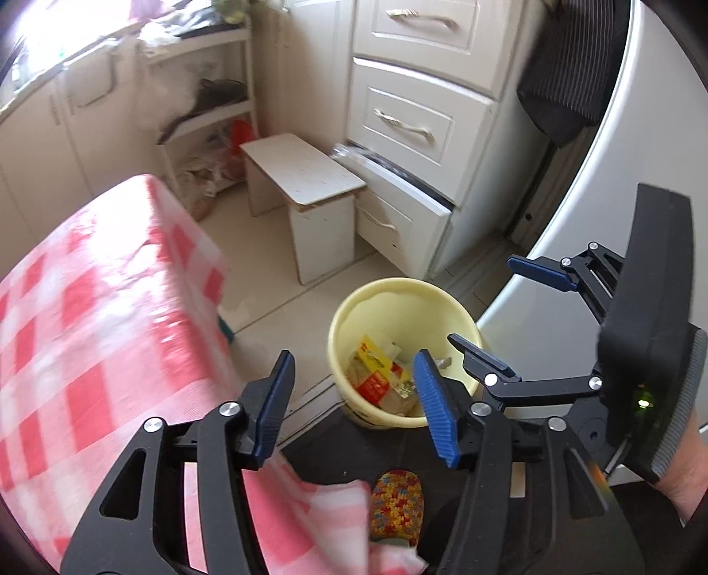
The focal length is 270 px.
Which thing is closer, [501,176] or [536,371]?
[536,371]

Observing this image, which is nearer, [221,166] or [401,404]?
[401,404]

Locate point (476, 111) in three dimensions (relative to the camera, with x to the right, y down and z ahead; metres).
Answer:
(0.191, -0.273, 0.326)

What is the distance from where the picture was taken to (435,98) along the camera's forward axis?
14.35 inches

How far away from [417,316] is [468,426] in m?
0.381

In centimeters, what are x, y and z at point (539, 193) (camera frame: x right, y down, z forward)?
(63.3, -31.8, 72.6)

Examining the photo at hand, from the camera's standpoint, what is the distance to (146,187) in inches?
9.60

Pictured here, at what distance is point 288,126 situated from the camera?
75.2 cm

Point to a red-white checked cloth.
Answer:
[89,310]

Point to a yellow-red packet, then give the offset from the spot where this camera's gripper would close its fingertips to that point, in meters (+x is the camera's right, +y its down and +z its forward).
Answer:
(383, 369), offset (0.054, 0.106, 0.322)

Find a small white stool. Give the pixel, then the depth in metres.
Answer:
(310,177), 0.559 metres

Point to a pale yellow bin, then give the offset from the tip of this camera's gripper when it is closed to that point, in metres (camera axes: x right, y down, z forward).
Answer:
[401,297], offset (0.076, -0.020, 0.293)

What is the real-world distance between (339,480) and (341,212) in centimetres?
57.3

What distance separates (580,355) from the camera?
23.9cm

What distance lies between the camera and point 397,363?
1.726ft

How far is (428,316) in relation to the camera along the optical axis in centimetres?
43.6

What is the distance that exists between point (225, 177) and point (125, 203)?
71.5 centimetres

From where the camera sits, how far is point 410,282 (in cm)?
40.6

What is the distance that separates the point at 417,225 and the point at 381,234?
0.404 feet

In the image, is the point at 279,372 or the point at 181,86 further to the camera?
the point at 181,86

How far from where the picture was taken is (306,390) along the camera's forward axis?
0.539m
